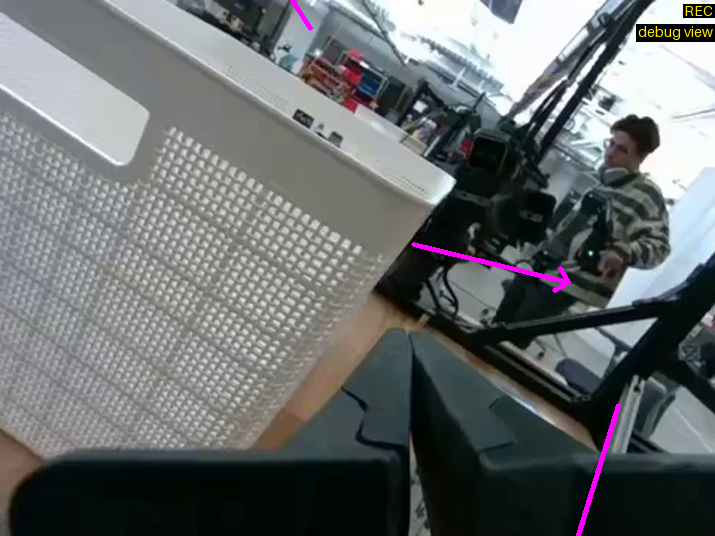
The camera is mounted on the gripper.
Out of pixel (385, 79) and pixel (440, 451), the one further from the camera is pixel (385, 79).
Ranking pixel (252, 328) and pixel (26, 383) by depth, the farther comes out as pixel (26, 383).
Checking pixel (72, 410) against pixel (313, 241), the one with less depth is pixel (313, 241).
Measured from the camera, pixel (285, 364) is 20.2cm away.
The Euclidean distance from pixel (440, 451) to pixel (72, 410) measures 22.1cm.
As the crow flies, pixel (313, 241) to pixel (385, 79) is 477.0cm.
